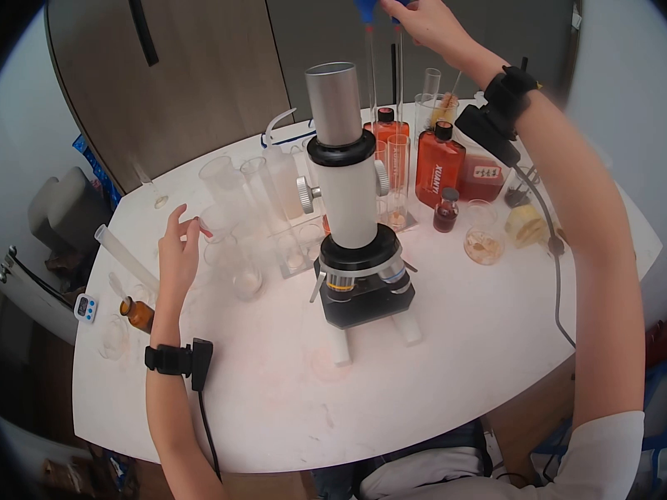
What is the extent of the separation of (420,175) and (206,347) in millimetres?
411

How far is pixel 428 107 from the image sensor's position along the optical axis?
0.423 meters

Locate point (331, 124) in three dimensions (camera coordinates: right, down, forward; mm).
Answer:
(-2, -63, 119)

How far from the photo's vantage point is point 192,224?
30.5 cm

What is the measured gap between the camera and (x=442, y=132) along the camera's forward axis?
307 mm

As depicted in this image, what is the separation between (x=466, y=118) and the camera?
7.61 inches

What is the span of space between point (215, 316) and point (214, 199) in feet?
0.590

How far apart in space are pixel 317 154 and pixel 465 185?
0.370m

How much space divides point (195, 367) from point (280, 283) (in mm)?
175

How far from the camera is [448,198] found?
0.339m

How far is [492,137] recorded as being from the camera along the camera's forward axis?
187mm

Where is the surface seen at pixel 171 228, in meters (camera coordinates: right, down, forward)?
(-0.208, -0.028, 0.282)

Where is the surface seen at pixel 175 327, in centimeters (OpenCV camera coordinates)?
(-20.0, 9.7, 26.8)

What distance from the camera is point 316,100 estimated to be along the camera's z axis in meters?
0.111

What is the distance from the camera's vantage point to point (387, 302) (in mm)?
235

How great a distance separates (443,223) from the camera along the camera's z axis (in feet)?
1.233
